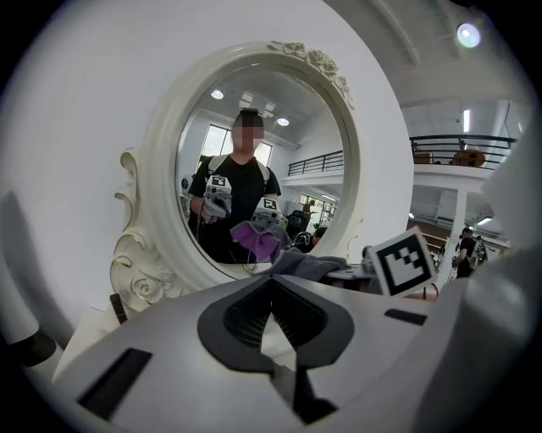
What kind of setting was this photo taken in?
A bright indoor space with white walls

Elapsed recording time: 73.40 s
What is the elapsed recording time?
The elapsed recording time is 73.40 s.

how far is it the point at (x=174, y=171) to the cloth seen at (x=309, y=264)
approximately 255 mm

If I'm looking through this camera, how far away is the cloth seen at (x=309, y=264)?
approximately 172 mm

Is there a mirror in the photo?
Yes, there is a mirror in the photo.

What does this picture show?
A gripper is in front of an ornate white-framed oval mirror, which reflects a person in a black top holding devices with black-and-white square markers and a purple cloth.

